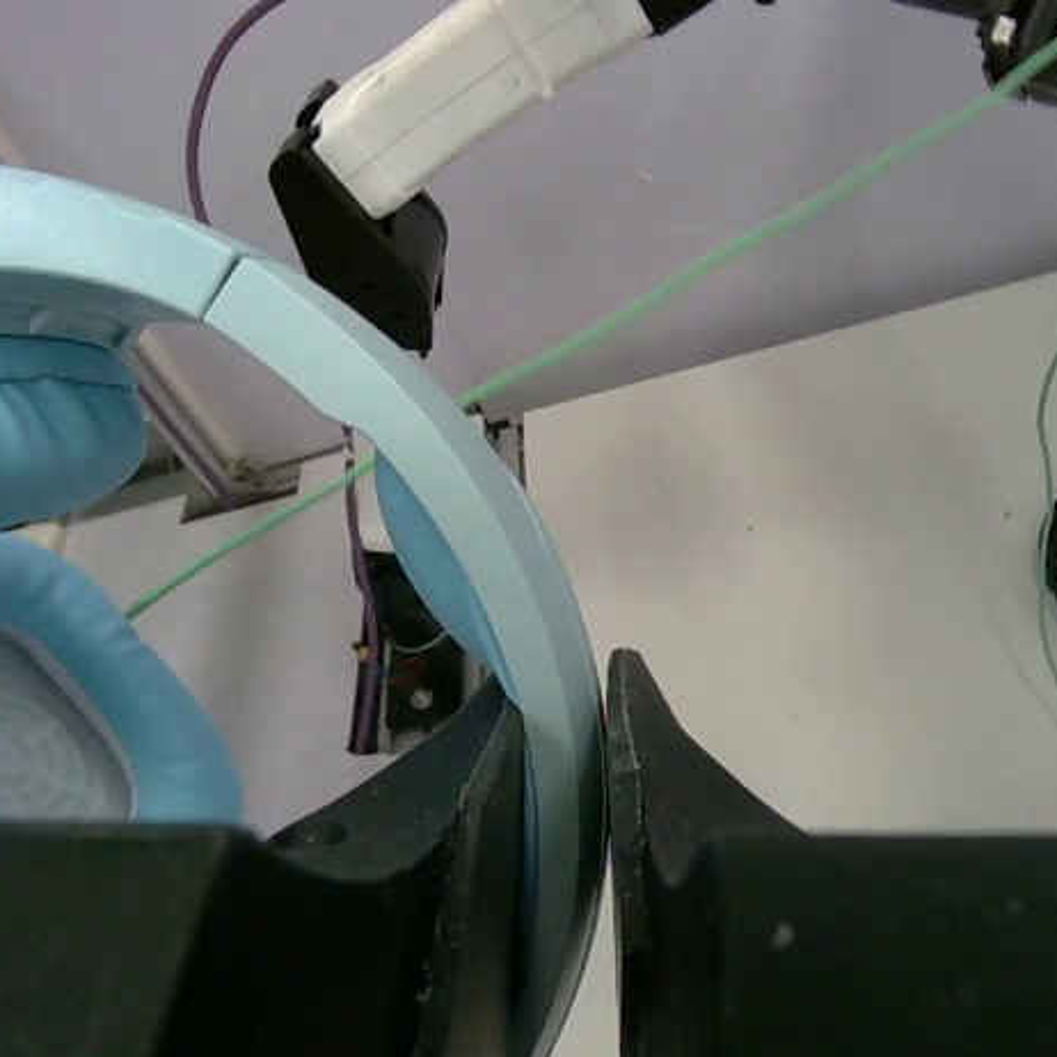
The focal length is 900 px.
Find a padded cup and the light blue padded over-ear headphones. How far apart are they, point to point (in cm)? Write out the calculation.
Padded cup: at (8, 428), depth ≈ 11.8 cm
Light blue padded over-ear headphones: at (24, 280), depth ≈ 10.8 cm
Gap in the image plane ≈ 1.9 cm
Depth gap = 11.8 − 10.8 = 1.0 cm
Straight-line distance = √(gap in the image plane² + depth gap²) = √(1.9² + 1.0²) = 2.1 cm
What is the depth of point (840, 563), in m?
0.763
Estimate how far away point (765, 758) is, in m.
0.665
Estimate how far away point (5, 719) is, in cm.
19.8
